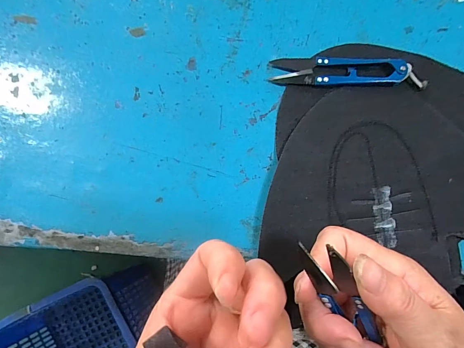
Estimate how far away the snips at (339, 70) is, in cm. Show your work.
Opposite edges: (269, 77), (427, 83)
Real span: about 12.8 cm
Span in the image = sqrt((427 - 269)^2 + (83 - 77)^2) = 158 px
Focal length: about 300 px
Depth = focal length * real span / span in the image = 300 * 12.8 / 158 = 24.3 cm
